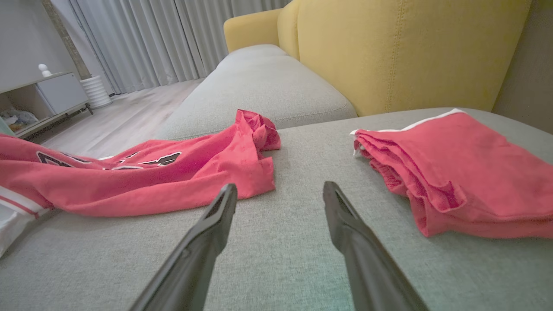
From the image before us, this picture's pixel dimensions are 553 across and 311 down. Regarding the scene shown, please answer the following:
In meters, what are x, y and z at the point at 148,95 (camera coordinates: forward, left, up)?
(2.847, 1.734, 1.044)

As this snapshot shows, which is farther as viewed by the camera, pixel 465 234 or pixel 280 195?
pixel 280 195

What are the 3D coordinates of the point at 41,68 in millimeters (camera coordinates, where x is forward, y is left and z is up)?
(2054, 2433, 1084)

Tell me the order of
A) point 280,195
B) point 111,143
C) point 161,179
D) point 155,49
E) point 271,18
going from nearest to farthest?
point 280,195
point 161,179
point 111,143
point 271,18
point 155,49

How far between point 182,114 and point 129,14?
3448mm

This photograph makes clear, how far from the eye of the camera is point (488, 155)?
0.585ft

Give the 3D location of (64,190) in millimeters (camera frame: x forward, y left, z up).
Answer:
(223, 231, -19)

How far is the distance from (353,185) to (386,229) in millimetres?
55

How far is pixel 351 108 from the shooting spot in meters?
0.555

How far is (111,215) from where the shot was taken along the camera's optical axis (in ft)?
0.716

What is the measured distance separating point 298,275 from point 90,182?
24.0 cm

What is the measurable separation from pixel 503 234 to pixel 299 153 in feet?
0.650

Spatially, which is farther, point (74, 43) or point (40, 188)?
point (74, 43)

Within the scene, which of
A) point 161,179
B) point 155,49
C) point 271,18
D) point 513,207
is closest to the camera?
point 513,207

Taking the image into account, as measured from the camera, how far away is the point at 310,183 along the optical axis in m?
0.219

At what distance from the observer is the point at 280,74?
793 millimetres

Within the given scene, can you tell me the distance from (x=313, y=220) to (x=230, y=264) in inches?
2.94

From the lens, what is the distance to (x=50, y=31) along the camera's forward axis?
2281mm

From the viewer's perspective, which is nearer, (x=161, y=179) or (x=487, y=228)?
(x=487, y=228)

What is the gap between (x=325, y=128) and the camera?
35.4cm

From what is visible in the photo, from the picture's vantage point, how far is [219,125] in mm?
529

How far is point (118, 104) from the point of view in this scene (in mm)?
2664

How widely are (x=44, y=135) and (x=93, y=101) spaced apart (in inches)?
29.54
